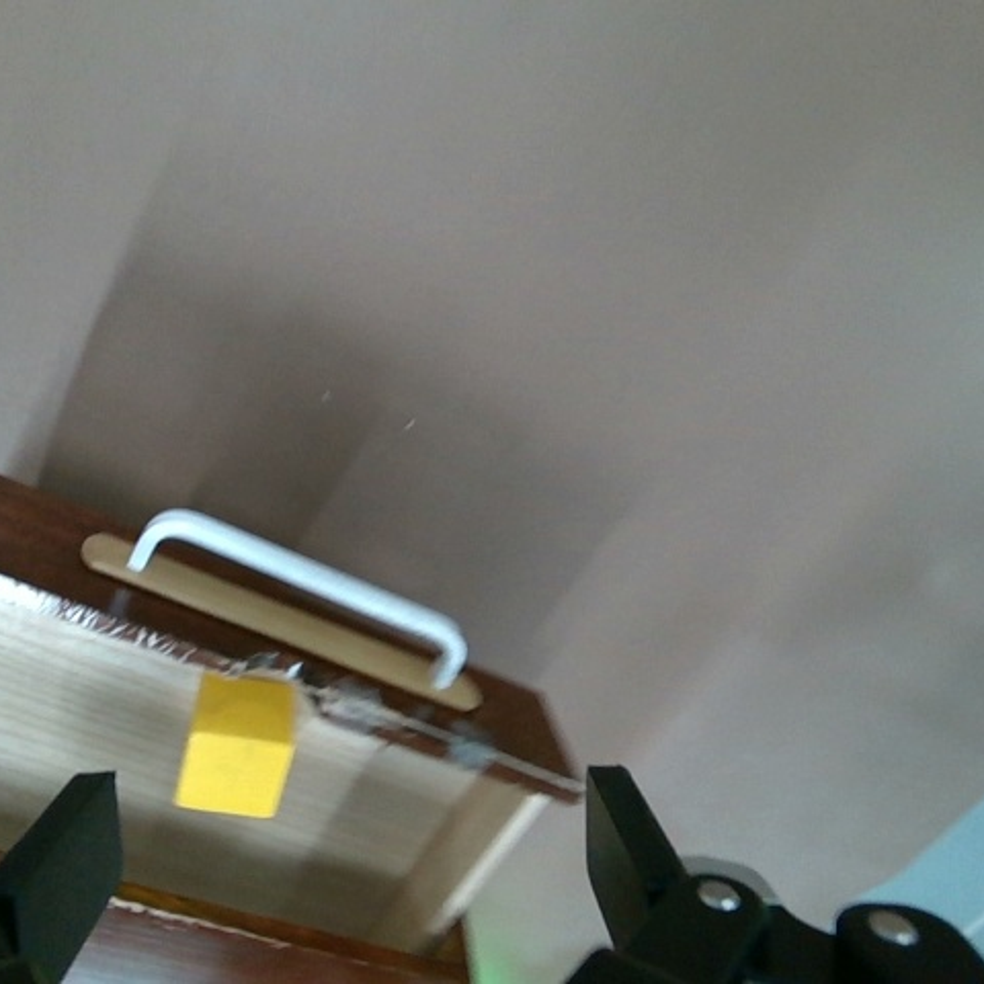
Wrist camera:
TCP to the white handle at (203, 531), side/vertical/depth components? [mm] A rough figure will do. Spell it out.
left seventy-five millimetres / up twenty-three millimetres / forward one hundred eighty-five millimetres
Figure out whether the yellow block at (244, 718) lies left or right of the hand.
left
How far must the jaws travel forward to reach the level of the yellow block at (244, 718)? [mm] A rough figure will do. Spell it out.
two hundred thirteen millimetres
